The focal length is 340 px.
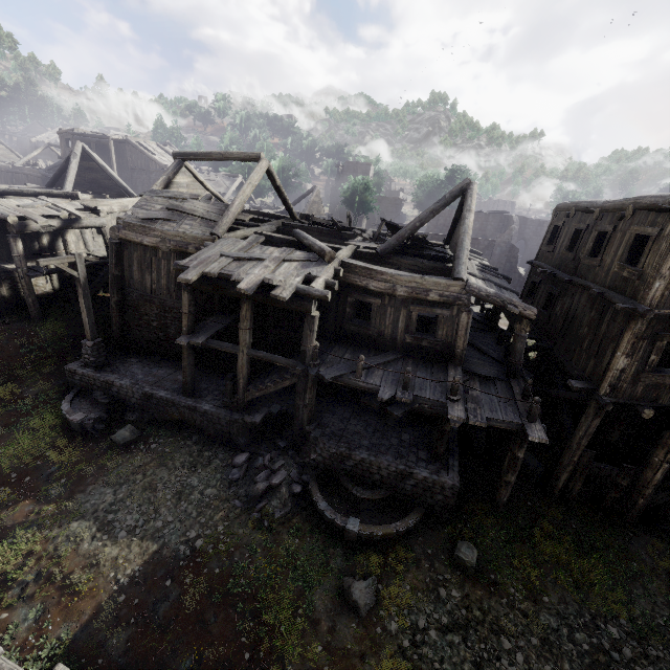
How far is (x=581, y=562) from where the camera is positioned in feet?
31.6

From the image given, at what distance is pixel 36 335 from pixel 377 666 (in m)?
19.4

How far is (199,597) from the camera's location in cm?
881

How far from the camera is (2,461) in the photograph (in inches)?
456

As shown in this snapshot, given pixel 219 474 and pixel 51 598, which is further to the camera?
pixel 219 474

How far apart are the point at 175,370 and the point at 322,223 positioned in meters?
10.5

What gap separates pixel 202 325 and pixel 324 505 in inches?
305

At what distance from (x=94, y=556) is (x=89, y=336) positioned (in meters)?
8.31

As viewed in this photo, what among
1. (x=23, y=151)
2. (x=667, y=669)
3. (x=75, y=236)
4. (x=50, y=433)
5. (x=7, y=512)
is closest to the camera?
(x=667, y=669)

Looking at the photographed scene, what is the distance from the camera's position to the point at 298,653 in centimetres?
798

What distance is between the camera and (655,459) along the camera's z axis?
10422 millimetres

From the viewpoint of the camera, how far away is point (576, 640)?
336 inches

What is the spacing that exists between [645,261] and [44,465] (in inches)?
791

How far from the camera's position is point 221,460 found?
12195 mm

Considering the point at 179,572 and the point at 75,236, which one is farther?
the point at 75,236

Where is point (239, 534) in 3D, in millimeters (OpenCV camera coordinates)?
(-2902, 6041, 10148)

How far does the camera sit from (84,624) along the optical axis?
8227 millimetres

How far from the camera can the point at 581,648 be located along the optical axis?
8.39 m

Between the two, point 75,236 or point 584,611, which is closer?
point 584,611

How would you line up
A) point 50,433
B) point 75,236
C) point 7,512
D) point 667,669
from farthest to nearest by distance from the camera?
point 75,236 > point 50,433 > point 7,512 > point 667,669

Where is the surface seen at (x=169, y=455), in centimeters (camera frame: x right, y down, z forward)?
(-604, 440, 1220)

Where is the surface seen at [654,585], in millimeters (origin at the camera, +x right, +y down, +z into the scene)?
(9204, 7215, 9641)

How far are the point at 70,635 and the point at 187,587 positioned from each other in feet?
8.59
